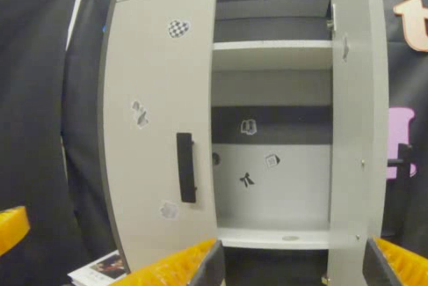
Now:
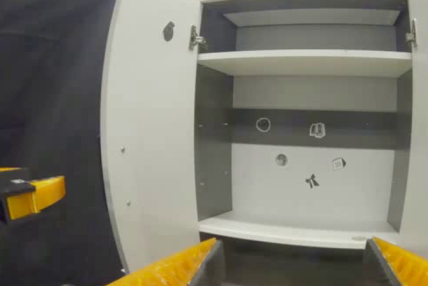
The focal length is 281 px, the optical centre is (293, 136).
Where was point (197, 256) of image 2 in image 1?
on the gripper
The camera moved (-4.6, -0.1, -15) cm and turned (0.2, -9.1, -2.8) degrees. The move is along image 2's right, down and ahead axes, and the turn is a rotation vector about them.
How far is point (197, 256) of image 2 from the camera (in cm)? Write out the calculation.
Match in image 1: it moves with the camera, so can't triangulate
Depth by eye ≈ 12.3 cm
